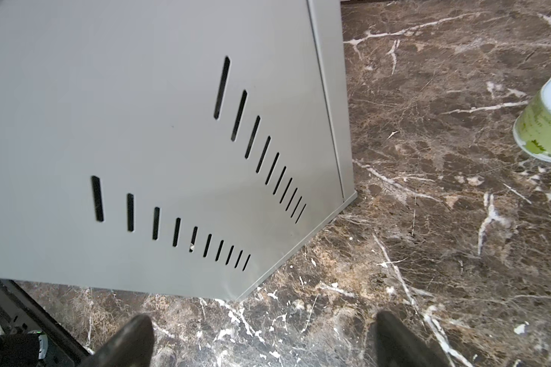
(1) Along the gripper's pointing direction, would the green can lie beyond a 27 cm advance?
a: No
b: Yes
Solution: a
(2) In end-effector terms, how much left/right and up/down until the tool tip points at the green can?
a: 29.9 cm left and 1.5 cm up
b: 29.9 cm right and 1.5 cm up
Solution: b
